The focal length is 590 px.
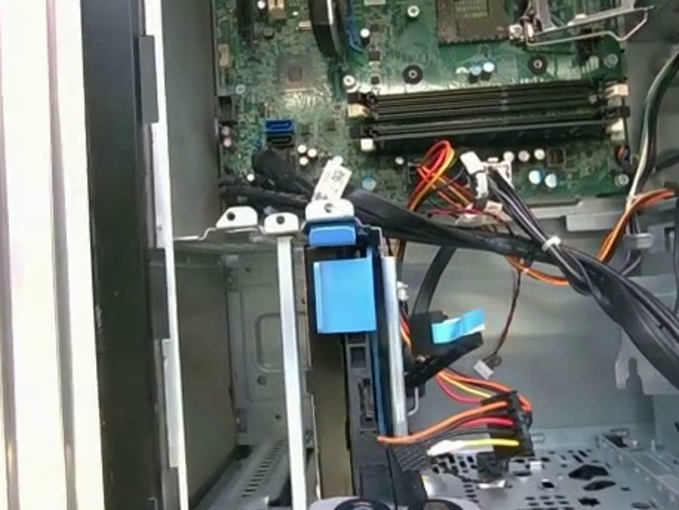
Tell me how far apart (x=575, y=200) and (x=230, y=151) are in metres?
0.212

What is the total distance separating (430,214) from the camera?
298 mm

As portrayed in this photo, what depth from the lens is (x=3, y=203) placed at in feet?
1.287

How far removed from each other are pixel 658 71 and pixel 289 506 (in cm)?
32.2

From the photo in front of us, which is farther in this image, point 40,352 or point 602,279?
point 40,352

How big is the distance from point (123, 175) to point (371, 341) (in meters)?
0.105

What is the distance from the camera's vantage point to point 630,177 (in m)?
0.339

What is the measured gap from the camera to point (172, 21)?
289 millimetres

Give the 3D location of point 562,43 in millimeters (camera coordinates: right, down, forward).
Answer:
(134, -127, 347)

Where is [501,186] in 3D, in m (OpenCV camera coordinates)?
(0.085, -0.036, 0.307)

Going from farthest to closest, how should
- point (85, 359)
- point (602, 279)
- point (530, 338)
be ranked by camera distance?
point (85, 359) > point (530, 338) > point (602, 279)

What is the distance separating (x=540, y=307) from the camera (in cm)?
36.2

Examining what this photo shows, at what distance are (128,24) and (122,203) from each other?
63 millimetres

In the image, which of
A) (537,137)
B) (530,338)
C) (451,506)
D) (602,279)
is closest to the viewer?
(451,506)

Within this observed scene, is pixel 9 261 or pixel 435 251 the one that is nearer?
pixel 435 251

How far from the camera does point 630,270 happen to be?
1.031ft

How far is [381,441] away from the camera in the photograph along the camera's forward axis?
0.696 ft

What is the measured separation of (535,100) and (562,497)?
21.6 centimetres

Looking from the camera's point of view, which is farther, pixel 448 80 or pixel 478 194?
pixel 448 80

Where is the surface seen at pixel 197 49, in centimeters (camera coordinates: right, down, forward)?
(-8.0, -11.7, 33.2)

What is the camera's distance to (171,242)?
0.686 ft

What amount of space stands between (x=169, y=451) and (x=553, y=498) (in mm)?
185

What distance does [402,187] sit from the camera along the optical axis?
0.352m
